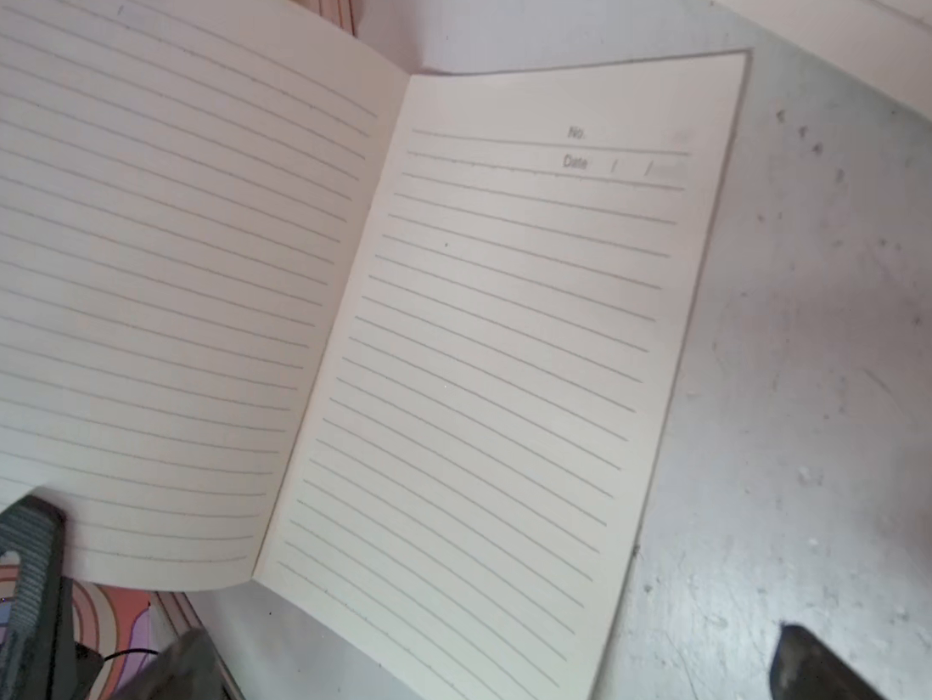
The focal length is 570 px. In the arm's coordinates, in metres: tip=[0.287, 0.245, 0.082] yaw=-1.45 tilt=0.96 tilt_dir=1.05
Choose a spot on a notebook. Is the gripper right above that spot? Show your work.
Notebook: pixel (327, 269)
Spot straight below the gripper: (720, 565)
Error right in the image ~ -0.162 m
Error up in the image ~ 0.084 m
Image right, in the arm's axes = (cos(yaw), sin(yaw)) = (cos(-1.45), sin(-1.45)) = (0.121, -0.993)
Image up, in the arm's axes = (-sin(yaw), cos(yaw)) = (0.993, 0.121)
Move = error right * image right + error up * image up = -0.162 * (0.121, -0.993) + 0.084 * (0.993, 0.121) = (0.064, 0.171) m
New position = tip + move = (0.287, 0.245) + (0.064, 0.171) = (0.351, 0.416) m
Distance to move = sqrt(0.064**2 + 0.171**2) = 0.183 m
Lined up (within 0.02 m)? 0.183 >= 0.02, so no
